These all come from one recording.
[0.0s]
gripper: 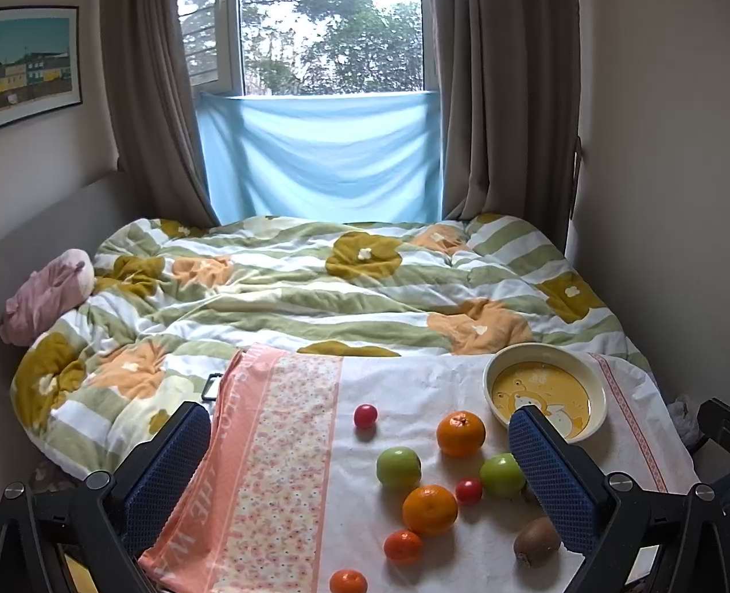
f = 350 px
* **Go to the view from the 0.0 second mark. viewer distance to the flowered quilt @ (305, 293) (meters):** 1.021
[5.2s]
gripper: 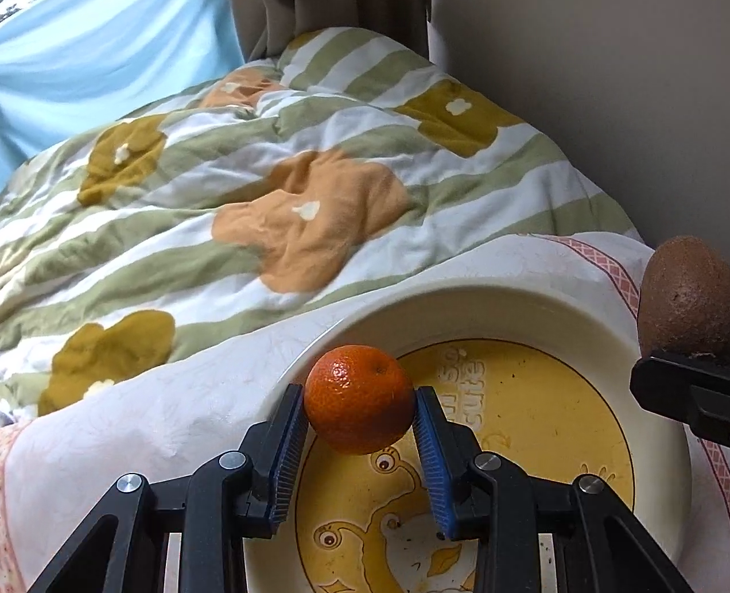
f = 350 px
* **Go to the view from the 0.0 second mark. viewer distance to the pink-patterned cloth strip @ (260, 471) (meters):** 0.390
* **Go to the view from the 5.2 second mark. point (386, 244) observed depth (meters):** 0.459
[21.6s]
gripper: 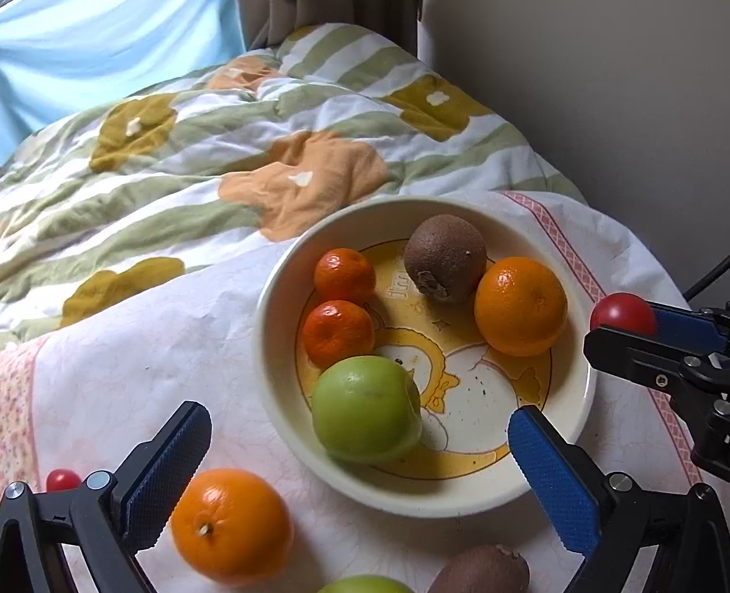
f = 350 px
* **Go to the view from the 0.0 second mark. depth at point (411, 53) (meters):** 1.318
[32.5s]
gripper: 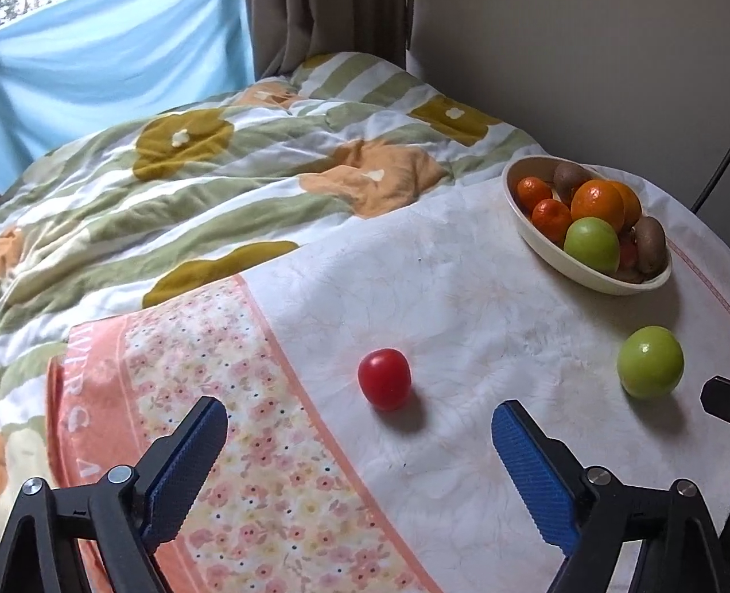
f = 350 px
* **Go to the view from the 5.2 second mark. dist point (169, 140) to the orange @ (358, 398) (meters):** 0.648
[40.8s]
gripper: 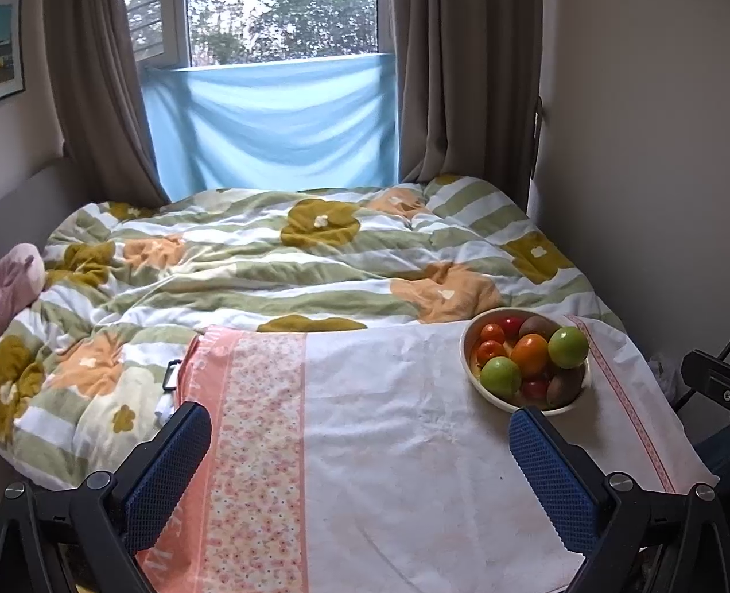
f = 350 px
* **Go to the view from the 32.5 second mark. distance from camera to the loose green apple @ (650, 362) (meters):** 0.176
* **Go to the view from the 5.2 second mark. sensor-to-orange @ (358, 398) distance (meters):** 0.099
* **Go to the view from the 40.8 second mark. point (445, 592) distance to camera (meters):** 0.239
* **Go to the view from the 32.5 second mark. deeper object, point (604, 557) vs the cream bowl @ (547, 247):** cream bowl @ (547, 247)
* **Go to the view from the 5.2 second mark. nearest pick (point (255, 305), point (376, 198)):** point (255, 305)
